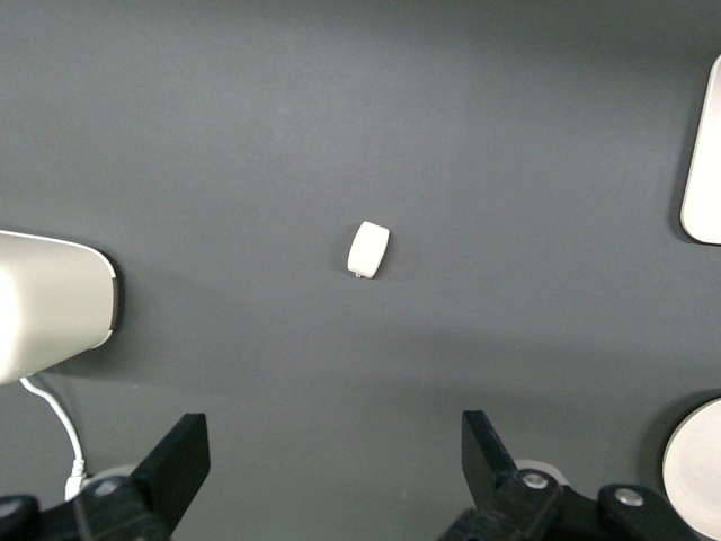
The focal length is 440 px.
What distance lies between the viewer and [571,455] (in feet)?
1.846

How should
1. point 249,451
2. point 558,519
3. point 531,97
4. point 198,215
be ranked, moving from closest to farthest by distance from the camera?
1. point 558,519
2. point 531,97
3. point 198,215
4. point 249,451

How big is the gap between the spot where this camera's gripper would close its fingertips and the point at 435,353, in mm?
404

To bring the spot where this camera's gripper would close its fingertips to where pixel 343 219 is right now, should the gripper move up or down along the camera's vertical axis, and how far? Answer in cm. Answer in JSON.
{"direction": "up", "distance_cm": 13.1}

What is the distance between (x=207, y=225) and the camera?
0.547m

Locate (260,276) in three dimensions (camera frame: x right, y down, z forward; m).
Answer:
(-0.131, 0.002, 0.553)

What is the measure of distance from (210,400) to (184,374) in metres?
0.049

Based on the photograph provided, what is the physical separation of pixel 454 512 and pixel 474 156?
46.5 centimetres

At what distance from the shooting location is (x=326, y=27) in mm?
504

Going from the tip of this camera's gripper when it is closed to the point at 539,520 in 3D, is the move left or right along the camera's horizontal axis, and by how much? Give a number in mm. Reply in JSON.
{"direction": "right", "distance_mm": 47}

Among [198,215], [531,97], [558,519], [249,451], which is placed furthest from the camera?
[249,451]

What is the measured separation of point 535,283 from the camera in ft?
1.749

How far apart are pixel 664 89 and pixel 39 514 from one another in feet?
2.072

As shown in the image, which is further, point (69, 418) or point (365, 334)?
point (69, 418)

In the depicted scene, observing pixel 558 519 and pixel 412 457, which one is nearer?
pixel 558 519

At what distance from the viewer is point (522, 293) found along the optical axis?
536 millimetres

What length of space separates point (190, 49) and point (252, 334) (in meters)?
0.355

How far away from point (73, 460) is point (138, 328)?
8.70 inches

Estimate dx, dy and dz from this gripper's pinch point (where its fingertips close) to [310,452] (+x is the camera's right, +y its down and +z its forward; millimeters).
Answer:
(-62, 175, 420)

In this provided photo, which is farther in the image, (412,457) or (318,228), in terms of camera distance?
(412,457)

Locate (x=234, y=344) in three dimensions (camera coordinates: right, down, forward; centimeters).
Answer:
(-16.8, 9.0, 56.8)

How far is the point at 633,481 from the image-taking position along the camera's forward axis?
22.18 inches

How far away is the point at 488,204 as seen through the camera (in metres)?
0.523

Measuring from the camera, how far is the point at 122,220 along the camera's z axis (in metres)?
0.552

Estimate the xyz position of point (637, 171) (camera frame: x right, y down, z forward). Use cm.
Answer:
(32.0, -12.1, 50.7)

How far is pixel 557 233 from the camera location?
523mm

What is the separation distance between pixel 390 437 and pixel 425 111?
41.3 cm
